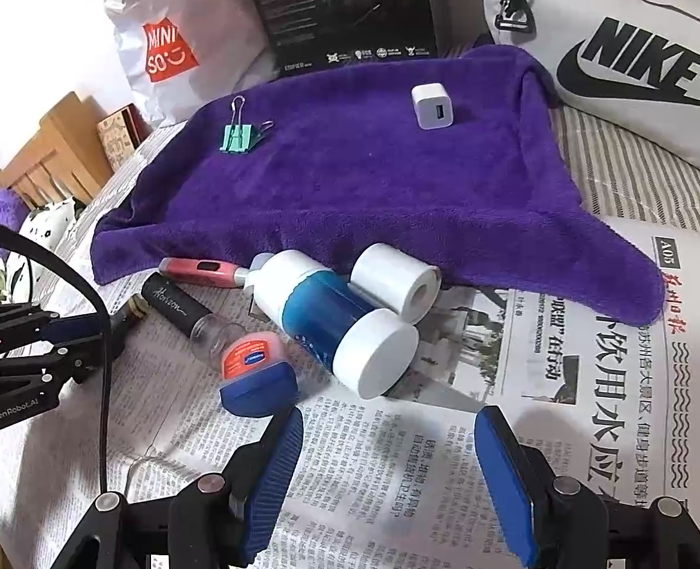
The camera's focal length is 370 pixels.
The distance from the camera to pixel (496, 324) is 158 mm.
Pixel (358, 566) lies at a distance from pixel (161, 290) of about 201 mm.
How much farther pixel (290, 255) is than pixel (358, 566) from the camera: 65 mm.
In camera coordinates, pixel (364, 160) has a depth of 254 mm.
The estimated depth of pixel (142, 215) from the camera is 282 mm.
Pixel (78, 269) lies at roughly 312 mm from the camera.
